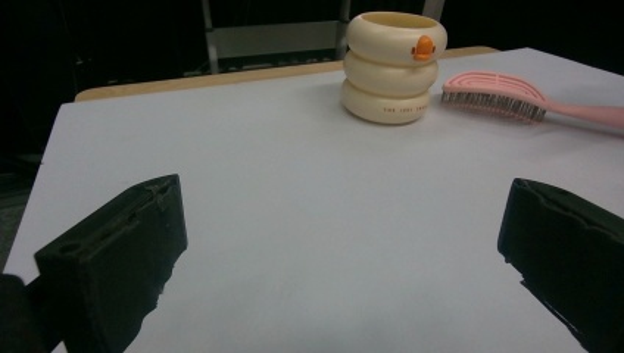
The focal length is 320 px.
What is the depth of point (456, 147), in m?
0.321
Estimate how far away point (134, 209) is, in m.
0.069
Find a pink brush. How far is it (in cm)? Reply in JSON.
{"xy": [490, 91], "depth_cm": 37.3}
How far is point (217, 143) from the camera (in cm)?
30.7
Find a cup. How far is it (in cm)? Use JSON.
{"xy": [395, 40], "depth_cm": 29.7}
